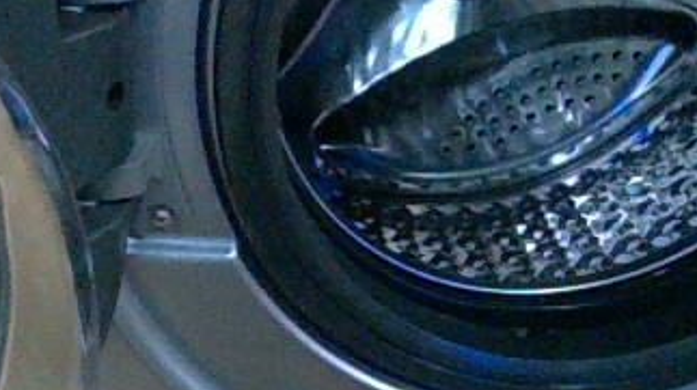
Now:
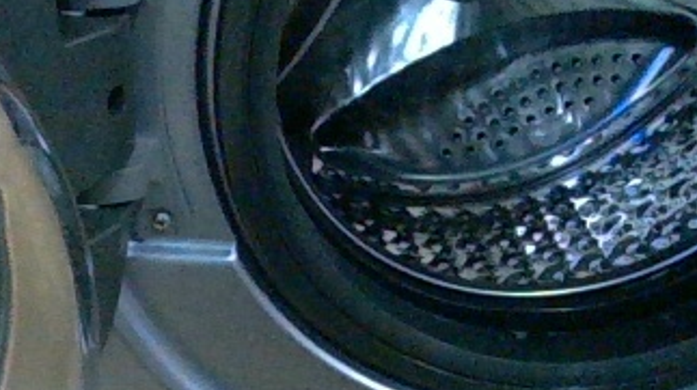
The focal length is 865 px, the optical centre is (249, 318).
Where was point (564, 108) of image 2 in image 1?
[564, 106]
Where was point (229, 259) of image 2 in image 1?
[230, 256]
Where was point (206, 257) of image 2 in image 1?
[206, 254]
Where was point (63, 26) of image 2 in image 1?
[62, 21]
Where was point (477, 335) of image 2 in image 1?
[478, 333]
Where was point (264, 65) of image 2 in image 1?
[264, 62]
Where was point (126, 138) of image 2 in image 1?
[125, 134]
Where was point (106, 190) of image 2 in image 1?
[106, 186]
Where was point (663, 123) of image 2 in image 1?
[664, 121]
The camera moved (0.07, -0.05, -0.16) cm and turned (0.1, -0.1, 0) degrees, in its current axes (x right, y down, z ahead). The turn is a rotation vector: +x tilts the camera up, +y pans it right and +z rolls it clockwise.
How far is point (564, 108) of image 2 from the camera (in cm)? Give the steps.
In image 1: (564, 106)
Lens distortion: small
Corrected for the turn = (564, 106) rotated by (-0.1, 0.1, 0) degrees = (566, 107)
Shift in x = 566 - 564 = 2 px, too small to triangulate
Depth ≈ 66.8 cm
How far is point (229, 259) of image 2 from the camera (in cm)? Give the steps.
In image 1: (230, 256)
Lens distortion: small
Corrected for the turn = (230, 256) rotated by (-0.1, 0.1, 0) degrees = (232, 258)
Shift in x = 232 - 229 = 3 px, too small to triangulate
Depth ≈ 44.3 cm
